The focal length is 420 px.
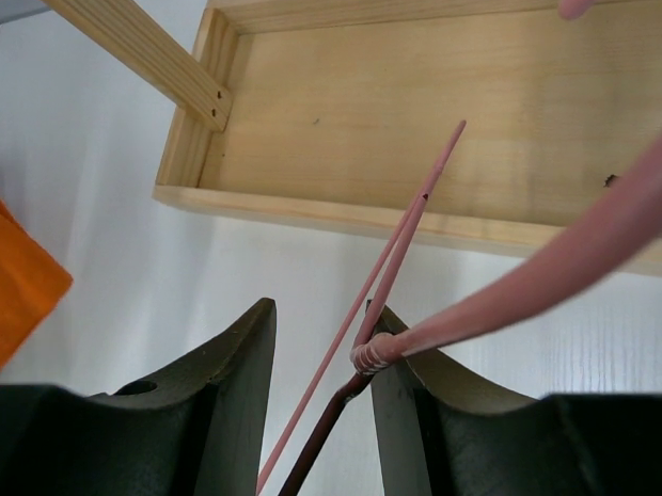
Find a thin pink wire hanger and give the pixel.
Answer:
(402, 248)

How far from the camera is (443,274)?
13.82 inches

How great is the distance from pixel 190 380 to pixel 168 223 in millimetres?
441

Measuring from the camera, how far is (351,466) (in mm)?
347

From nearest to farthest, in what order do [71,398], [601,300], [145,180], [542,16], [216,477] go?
[71,398] → [216,477] → [601,300] → [542,16] → [145,180]

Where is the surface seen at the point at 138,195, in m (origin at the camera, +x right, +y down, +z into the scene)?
(-0.237, -0.064, 0.513)

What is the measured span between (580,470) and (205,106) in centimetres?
46.8

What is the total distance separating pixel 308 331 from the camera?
15.29 inches

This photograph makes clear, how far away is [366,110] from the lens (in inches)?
16.05

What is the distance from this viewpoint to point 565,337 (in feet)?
1.008

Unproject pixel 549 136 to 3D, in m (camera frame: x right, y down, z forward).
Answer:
(0.177, -0.091, 0.337)

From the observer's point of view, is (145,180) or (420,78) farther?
(145,180)

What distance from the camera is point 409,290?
36.0cm

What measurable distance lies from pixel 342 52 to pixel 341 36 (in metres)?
0.020

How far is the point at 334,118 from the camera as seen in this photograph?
420 mm

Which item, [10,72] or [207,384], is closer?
[207,384]

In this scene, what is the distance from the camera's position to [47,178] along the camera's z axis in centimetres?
59.4

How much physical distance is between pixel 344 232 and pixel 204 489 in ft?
1.065
